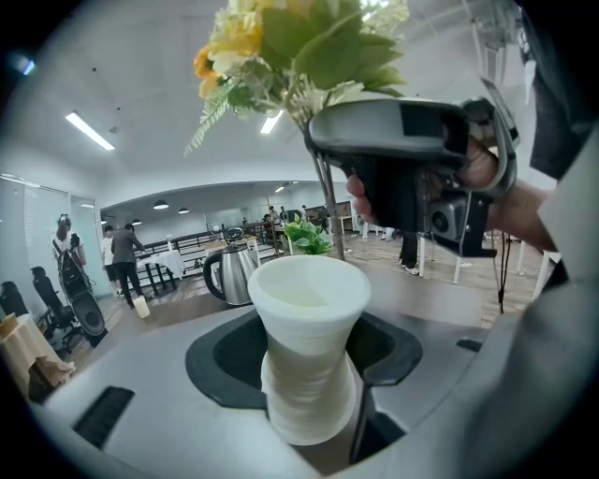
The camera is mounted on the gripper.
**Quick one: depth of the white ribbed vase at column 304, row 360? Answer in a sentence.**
Seen from the camera, the white ribbed vase at column 304, row 360 lies at a depth of 0.2 ft.

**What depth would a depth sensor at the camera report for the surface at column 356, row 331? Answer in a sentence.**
The camera is separated from the surface at column 356, row 331 by 0.2 ft.

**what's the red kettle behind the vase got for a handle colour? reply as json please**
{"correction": "the kettle is silver, not red", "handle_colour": "black"}

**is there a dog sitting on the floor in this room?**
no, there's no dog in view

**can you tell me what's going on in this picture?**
a pale vase sits between dark gripper jaws while a hand holds another gripper device near some artificial-looking flowers, with a kettle and people in a big room behind.

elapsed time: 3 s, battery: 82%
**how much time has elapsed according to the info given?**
the elapsed time is 3 s.

